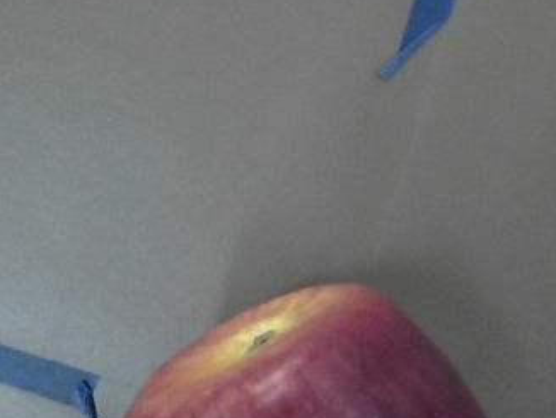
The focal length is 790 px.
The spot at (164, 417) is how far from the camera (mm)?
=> 167 mm
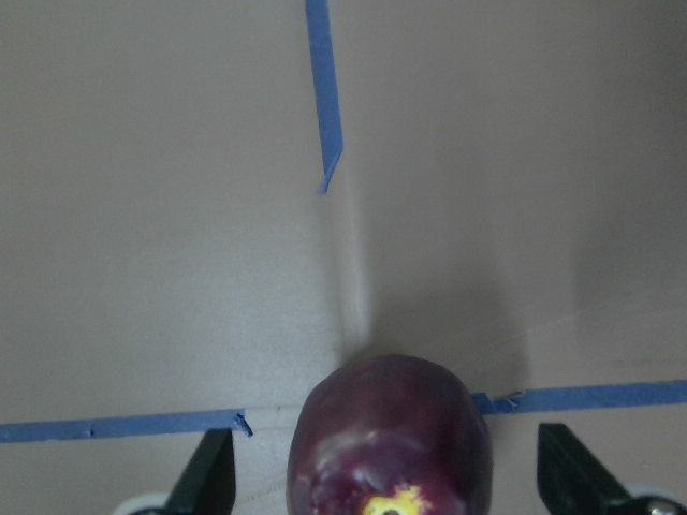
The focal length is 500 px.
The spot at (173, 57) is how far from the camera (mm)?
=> 229 mm
